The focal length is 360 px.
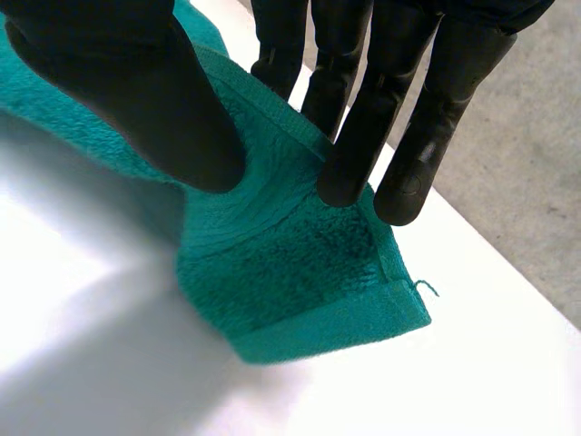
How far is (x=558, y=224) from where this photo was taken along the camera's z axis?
572mm

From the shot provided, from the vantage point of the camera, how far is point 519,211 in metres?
0.597

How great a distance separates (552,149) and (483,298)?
26.5 cm

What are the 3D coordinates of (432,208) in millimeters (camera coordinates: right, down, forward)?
(238, -11, 584)

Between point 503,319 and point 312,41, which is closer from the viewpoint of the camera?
point 503,319

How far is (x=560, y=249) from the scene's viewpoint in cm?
58.0

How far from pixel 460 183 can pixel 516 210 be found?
0.097 m

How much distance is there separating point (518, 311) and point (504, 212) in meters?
0.172

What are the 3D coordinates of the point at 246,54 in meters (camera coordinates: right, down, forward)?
(-0.067, -0.263, 0.587)

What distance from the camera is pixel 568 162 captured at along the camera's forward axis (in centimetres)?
54.4

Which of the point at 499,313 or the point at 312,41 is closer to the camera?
the point at 499,313

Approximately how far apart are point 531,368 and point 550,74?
421mm

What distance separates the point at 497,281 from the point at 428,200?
0.161 meters

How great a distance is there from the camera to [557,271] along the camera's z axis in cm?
59.0

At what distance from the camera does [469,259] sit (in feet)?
1.781

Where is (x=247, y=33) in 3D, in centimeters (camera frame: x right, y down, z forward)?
(-7.4, -33.5, 65.5)

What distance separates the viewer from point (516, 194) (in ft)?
1.944

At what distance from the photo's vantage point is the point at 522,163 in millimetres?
577

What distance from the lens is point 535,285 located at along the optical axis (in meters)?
0.612

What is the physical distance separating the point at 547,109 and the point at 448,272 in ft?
1.000

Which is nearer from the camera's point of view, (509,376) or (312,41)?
(509,376)
